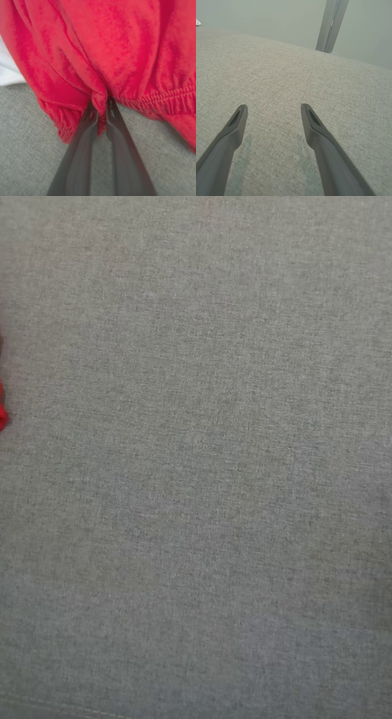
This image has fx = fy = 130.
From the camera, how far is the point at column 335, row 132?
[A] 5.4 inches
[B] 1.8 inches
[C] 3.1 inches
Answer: [A]
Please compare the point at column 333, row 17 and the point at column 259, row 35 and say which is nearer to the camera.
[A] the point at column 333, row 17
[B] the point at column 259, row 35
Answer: [A]
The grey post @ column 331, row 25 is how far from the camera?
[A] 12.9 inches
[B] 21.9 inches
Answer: [B]
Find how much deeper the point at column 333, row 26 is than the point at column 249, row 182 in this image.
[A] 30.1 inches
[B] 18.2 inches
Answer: [B]
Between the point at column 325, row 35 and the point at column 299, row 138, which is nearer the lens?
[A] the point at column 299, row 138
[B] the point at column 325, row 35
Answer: [A]
